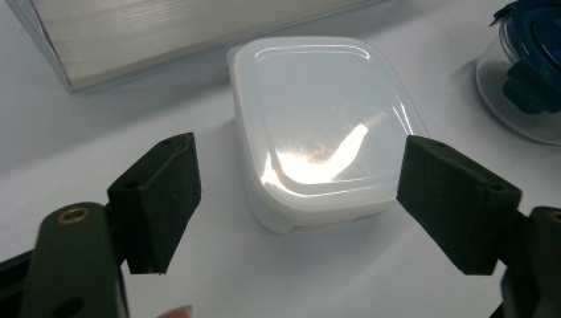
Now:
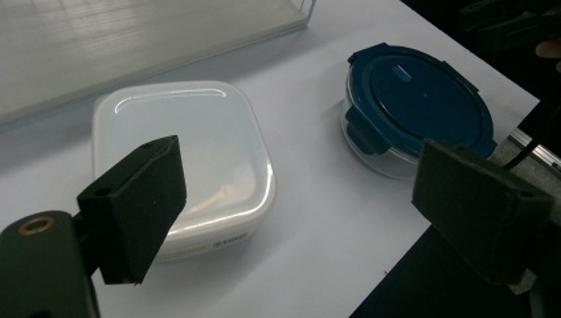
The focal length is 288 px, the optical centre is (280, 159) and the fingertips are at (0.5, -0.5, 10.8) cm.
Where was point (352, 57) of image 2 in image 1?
[502, 10]
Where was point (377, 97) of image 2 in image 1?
[545, 49]
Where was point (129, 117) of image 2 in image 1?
[268, 70]
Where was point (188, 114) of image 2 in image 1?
[327, 71]
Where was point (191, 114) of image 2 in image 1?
[329, 71]
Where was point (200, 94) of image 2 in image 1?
[335, 51]
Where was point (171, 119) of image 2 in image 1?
[311, 76]
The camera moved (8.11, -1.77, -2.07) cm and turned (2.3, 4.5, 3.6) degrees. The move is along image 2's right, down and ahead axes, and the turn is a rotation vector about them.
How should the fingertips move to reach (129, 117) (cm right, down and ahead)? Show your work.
In image 1: (268, 70)
Lens distortion: small
Without the rotation = (268, 70) rotated by (-2.3, -4.5, -3.6) degrees = (240, 84)
Shift in x = 240 − 129 = 111 px
Pixels from centre = 240 − 280 = -40 px
Depth = (focal length × move right − pixels from centre × move ahead) / shift = (288 × 8.11 − (-40) × (-2.07)) / 111 = (2335.68 − 82.8) / 111 = 2252.88 / 111 = 20.3 cm
Right of the camera = (x − centre x) × depth / focal length = (129 − 280) × 20.3 / 288 = -10.6 cm
Down from the camera = (y − centre y) × depth / focal length = (117 − 159) × 20.3 / 288 = -3.0 cm
Offset = (right, down, depth) − fingertips = (-10.6, -3.0, 20.3) − (0.5, -0.5, 10.8) = (-11.1, -2.5, 9.5) cm
Would the fingertips close on that exact spot? no
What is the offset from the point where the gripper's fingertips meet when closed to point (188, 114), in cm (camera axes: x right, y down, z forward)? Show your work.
In image 1: (327, 71)
Lens distortion: small
Without the rotation = (327, 71) rotated by (-2.3, -4.5, -3.6) degrees = (299, 82)
Shift in x = 299 − 188 = 111 px
Pixels from centre = 299 − 280 = 19 px
Depth = (focal length × move right − pixels from centre × move ahead) / shift = (288 × 8.11 − 19 × (-2.07)) / 111 = (2335.68 − (-39.33)) / 111 = 2375.01 / 111 = 21.4 cm
Right of the camera = (x − centre x) × depth / focal length = (188 − 280) × 21.4 / 288 = -6.8 cm
Down from the camera = (y − centre y) × depth / focal length = (114 − 159) × 21.4 / 288 = -3.3 cm
Offset = (right, down, depth) − fingertips = (-6.8, -3.3, 21.4) − (0.5, -0.5, 10.8) = (-7.3, -2.8, 10.6) cm
Would the fingertips close on that exact spot? no
